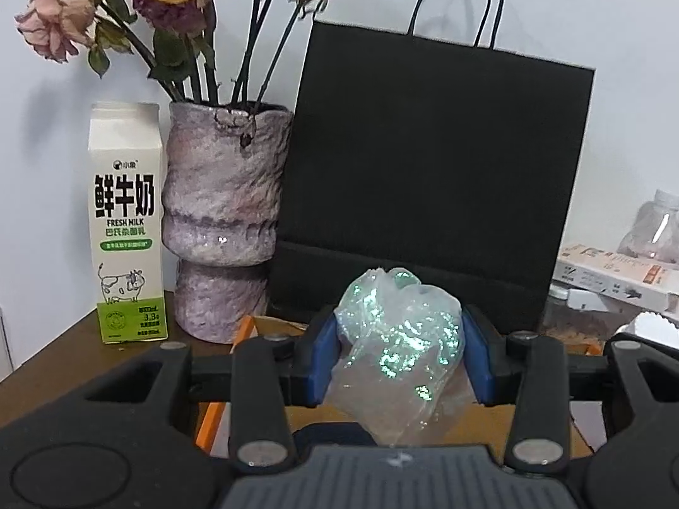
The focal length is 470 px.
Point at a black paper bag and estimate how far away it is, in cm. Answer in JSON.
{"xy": [433, 159], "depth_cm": 40.0}
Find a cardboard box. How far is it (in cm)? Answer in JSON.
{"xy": [664, 291], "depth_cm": 37.3}
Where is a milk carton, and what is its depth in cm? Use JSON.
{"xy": [125, 140], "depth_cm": 36.8}
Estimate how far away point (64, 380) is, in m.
0.318
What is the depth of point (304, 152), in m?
0.404
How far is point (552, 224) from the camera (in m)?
0.397
